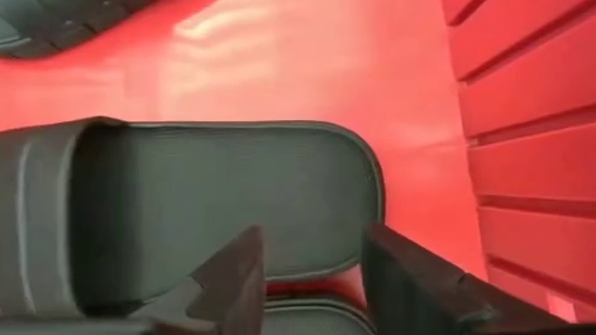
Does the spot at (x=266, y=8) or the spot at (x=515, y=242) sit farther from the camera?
the spot at (x=266, y=8)

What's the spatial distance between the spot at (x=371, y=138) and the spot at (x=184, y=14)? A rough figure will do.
approx. 0.13 m

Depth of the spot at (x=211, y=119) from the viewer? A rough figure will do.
approx. 0.23 m

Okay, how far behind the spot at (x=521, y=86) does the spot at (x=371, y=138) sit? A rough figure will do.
approx. 0.05 m

